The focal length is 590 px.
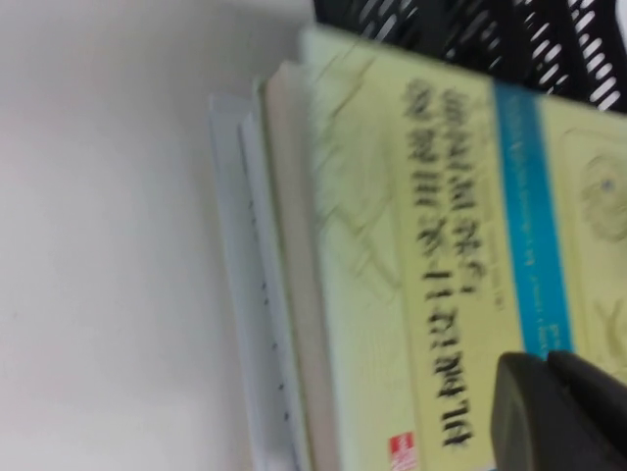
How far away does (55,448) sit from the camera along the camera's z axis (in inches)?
10.73

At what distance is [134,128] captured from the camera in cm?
33.9

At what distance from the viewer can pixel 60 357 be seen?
11.17 inches

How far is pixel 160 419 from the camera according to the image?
302 millimetres

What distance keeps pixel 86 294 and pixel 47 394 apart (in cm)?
5.0

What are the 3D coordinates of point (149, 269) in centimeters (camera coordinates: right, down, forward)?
(-8.6, 1.4, 32.0)

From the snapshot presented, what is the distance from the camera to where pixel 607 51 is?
44.1cm

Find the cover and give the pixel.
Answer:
[420,245]

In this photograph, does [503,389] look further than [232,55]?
No

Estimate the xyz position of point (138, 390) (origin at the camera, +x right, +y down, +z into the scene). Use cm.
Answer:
(-8.6, 7.4, 30.0)

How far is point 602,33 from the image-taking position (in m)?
0.444

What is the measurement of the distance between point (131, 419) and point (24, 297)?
0.257 ft

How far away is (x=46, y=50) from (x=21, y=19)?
0.020 meters

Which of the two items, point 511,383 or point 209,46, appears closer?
point 511,383

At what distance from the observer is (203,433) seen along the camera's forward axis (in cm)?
31.2

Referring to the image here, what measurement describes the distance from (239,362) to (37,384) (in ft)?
0.338

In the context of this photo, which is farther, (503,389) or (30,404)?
(30,404)

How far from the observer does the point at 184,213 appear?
340 mm
